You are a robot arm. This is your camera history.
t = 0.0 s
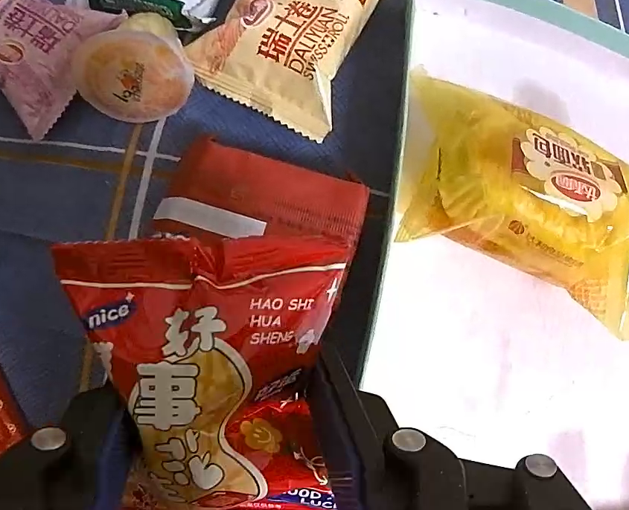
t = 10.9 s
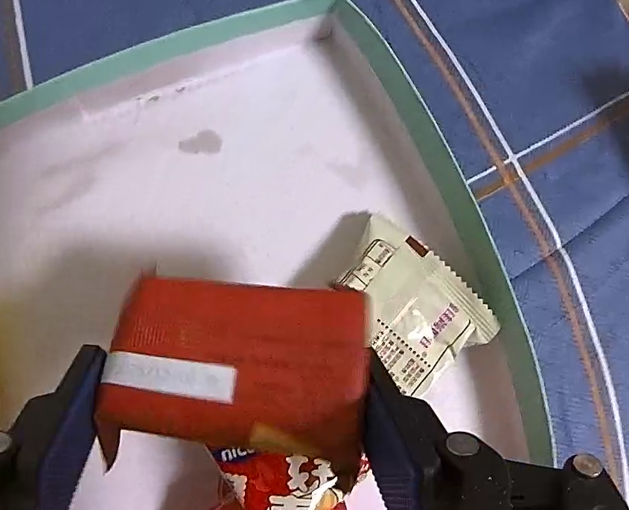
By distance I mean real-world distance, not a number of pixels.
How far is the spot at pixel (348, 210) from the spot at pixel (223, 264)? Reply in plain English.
The distance of the spot at pixel (348, 210) from the spot at pixel (223, 264) is about 54 mm.
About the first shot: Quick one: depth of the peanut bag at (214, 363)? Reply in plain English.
Along the camera's viewing axis, the peanut bag at (214, 363) is 94 mm out.
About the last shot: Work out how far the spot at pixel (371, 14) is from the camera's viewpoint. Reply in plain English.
In camera coordinates, the spot at pixel (371, 14) has a depth of 206 mm.
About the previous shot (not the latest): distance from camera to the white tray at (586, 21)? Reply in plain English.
The estimated depth of the white tray at (586, 21) from the camera is 169 mm.
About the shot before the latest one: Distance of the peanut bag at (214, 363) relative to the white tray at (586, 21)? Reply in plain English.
The Euclidean distance from the white tray at (586, 21) to the peanut bag at (214, 363) measures 216 mm.
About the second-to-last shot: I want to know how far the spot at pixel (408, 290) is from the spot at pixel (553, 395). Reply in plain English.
The Euclidean distance from the spot at pixel (408, 290) to the spot at pixel (553, 395) measures 79 mm.
